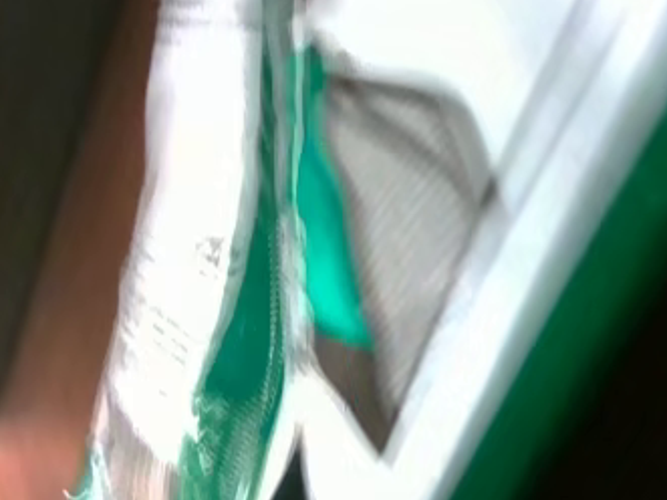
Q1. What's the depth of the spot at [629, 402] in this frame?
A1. Roughly 78 mm from the viewpoint.

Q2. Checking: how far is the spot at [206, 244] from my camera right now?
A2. I'd estimate 135 mm.

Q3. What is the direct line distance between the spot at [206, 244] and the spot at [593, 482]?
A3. About 85 mm apart.

